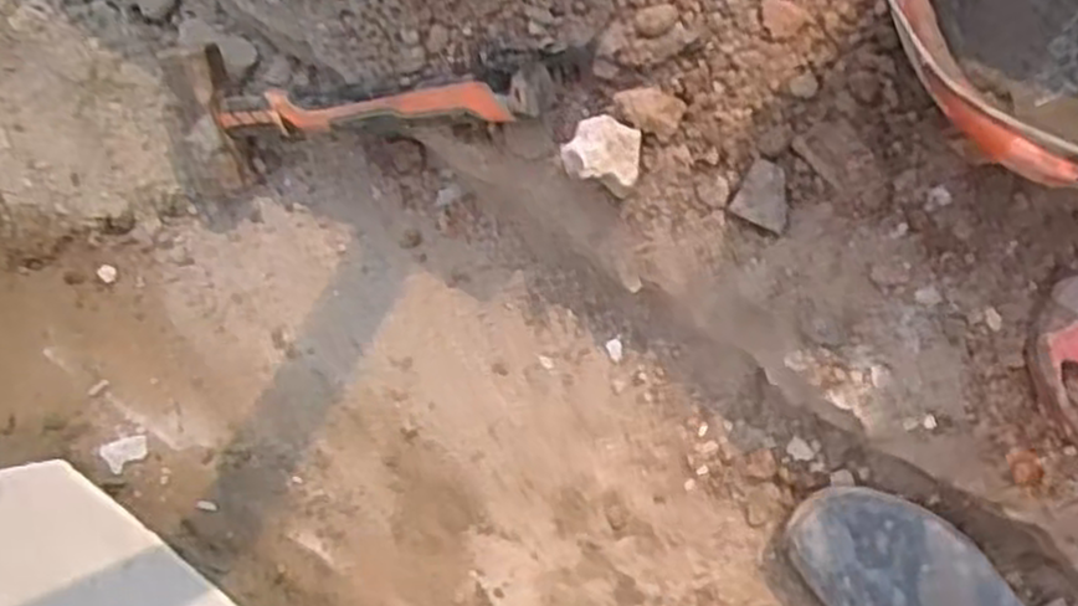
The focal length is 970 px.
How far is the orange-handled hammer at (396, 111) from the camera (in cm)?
68.0
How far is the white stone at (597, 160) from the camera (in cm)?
64.7
